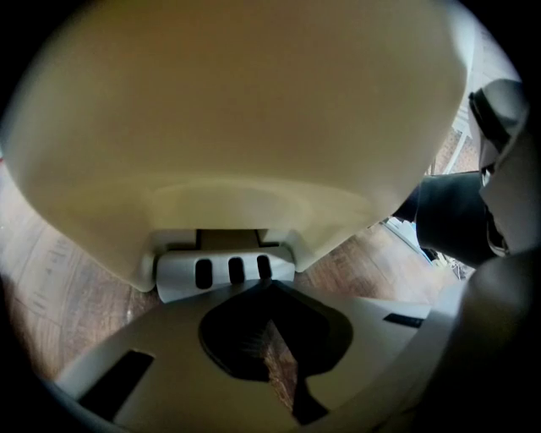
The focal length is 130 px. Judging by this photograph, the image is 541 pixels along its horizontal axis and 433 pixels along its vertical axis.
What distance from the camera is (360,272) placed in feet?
0.59

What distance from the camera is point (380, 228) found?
422mm

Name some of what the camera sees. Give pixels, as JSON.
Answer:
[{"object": "floor", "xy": [42, 287]}]
